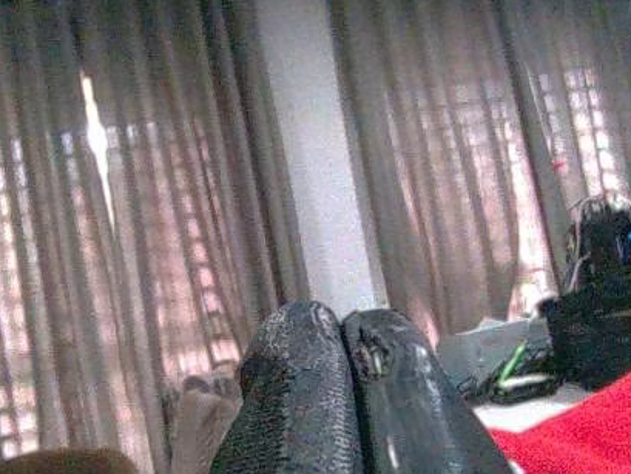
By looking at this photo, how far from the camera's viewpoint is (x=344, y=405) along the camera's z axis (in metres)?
0.070

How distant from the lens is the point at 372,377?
0.245 ft

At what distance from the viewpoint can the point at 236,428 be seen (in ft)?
0.225

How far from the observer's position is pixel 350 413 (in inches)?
2.75

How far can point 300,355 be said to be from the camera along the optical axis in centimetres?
7.2
